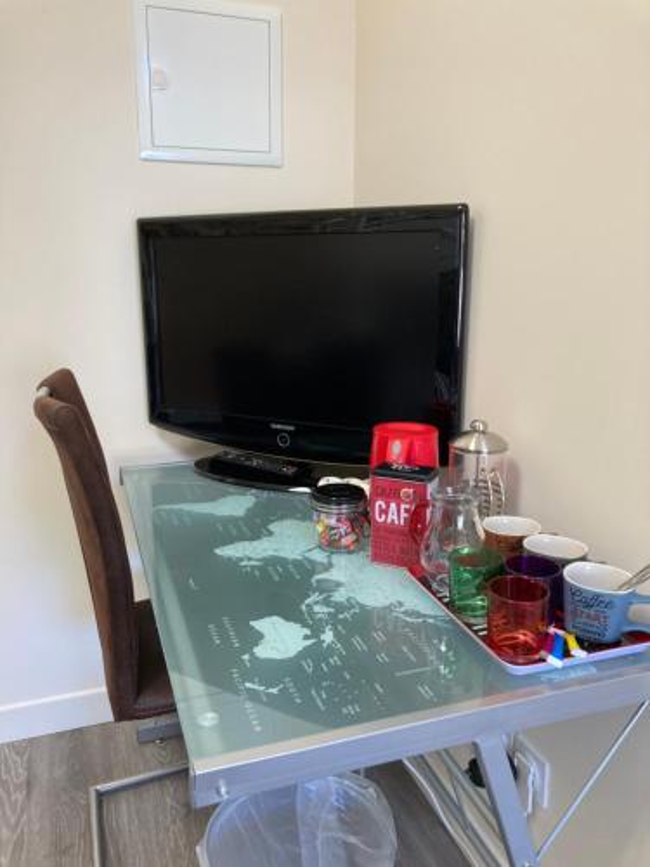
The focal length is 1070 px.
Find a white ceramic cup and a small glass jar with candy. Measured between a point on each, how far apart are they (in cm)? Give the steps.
White ceramic cup: at (555, 547), depth ≈ 135.4 cm
Small glass jar with candy: at (340, 515), depth ≈ 151.0 cm
Offset in the image plane ≈ 27.0 cm
Depth offset = 151.0 − 135.4 = 15.6 cm
Straight-line distance = √(offset in the image plane² + depth offset²) = √(27.0² + 15.6²) = 31.2 cm
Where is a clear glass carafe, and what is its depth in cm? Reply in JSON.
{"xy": [448, 533], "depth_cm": 139.0}
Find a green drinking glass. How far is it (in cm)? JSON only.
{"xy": [472, 581], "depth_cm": 130.4}
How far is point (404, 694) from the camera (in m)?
1.166
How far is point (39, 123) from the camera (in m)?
1.884
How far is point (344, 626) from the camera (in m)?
1.301
